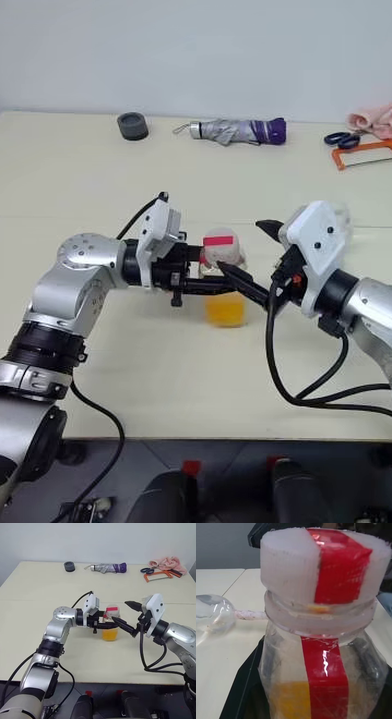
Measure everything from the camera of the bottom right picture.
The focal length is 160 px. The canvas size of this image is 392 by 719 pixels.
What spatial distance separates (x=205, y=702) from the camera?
0.647ft

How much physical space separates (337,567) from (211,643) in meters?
0.280

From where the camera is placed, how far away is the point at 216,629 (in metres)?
0.294

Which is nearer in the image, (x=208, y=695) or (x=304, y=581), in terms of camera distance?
(x=304, y=581)

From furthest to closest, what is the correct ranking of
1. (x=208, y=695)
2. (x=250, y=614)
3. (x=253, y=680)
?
(x=250, y=614) > (x=208, y=695) > (x=253, y=680)

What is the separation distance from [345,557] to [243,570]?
1.970 ft

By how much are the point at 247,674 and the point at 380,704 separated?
0.054m

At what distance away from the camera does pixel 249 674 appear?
0.063 metres

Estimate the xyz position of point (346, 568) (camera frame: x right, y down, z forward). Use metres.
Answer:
(0.021, -0.020, 0.063)

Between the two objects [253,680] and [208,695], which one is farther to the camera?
[208,695]

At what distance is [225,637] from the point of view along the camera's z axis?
11.56 inches

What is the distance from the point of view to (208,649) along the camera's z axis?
0.892 ft

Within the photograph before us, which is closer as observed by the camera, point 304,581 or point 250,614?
point 304,581

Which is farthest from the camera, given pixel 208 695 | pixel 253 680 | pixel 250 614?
pixel 250 614

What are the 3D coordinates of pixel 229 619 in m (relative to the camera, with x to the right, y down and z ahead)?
(-0.114, -0.003, 0.287)

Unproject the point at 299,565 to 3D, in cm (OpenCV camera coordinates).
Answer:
(0.2, -2.2, 6.4)

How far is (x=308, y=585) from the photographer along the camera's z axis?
6.6 centimetres

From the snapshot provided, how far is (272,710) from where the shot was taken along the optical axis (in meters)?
0.063

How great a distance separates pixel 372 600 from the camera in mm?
66

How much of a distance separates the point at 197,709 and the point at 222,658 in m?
0.079

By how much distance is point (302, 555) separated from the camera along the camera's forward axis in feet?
0.205

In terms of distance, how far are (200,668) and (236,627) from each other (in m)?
0.099
